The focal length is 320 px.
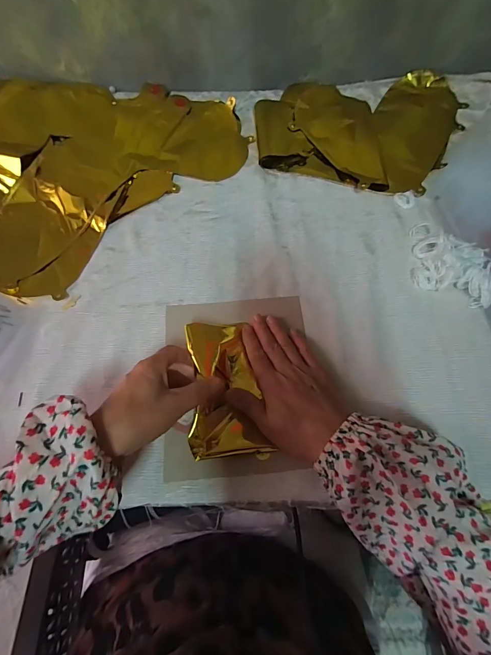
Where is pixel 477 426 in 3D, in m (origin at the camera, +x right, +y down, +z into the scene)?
(0.238, 0.101, 0.346)

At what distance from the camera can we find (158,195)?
45.7 centimetres

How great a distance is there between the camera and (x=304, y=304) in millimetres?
402

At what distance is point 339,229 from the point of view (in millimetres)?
440

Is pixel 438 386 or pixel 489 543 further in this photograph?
pixel 438 386

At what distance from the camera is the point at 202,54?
1.553 feet

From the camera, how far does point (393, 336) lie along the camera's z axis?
15.14 inches

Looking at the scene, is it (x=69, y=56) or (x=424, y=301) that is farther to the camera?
(x=69, y=56)

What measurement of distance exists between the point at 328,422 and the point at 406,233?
0.940ft

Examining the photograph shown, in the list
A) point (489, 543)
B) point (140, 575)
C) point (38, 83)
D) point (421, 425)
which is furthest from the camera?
point (38, 83)

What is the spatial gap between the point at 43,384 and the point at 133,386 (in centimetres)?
15.2

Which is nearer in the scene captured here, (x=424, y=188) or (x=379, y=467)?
(x=379, y=467)

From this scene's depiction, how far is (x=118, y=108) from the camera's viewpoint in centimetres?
49.3

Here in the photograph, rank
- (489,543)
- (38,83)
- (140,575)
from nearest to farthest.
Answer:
(489,543) → (140,575) → (38,83)

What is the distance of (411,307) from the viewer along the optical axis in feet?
1.307

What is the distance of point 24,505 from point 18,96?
23.36 inches

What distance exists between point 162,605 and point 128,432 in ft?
0.766

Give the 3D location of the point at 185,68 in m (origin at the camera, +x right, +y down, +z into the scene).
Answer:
(-0.095, -0.412, 0.491)

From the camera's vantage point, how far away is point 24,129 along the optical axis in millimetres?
469

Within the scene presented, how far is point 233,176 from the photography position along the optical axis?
0.464 m

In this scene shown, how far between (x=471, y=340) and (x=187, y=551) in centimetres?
42.3

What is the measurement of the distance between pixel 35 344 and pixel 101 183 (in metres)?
0.237

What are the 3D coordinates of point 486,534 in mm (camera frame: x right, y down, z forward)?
(188, 161, 268)
